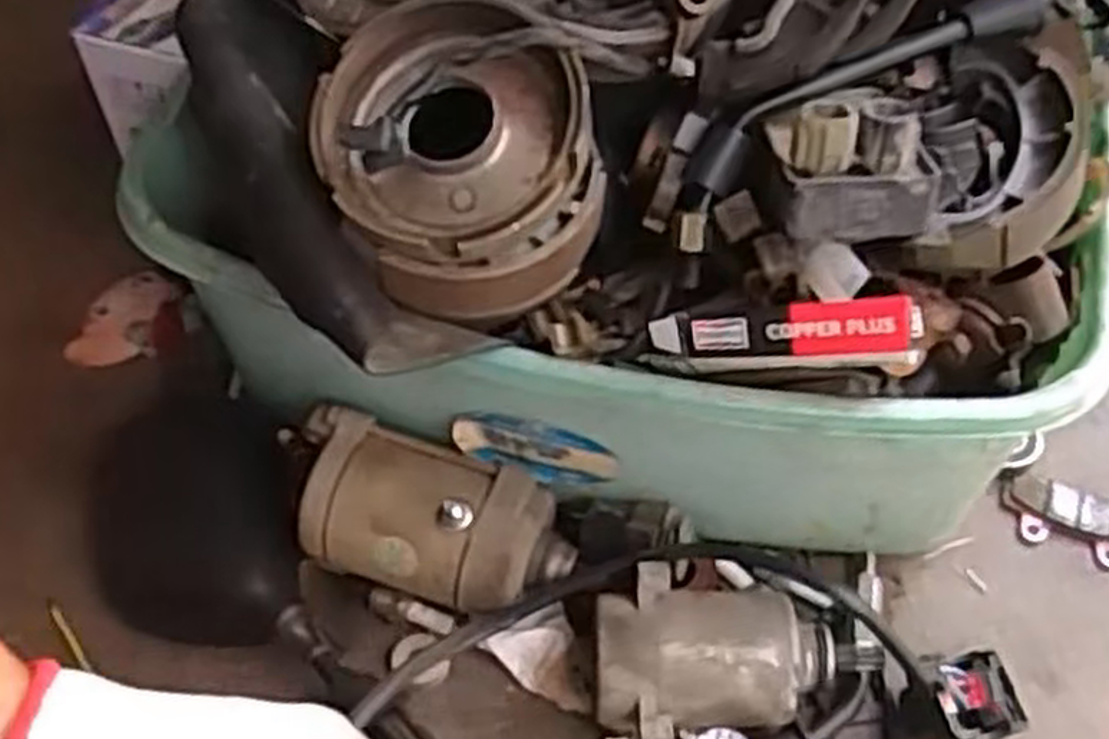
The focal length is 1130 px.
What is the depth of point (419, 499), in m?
0.494
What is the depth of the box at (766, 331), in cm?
42.8
